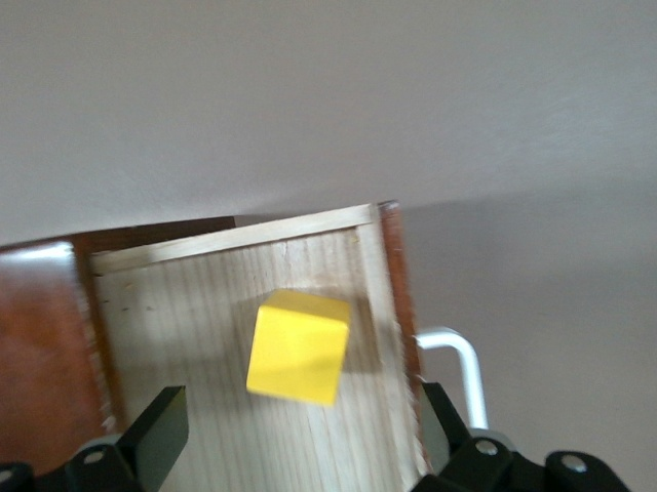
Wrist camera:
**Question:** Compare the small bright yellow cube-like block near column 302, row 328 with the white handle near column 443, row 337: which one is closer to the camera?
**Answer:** the small bright yellow cube-like block

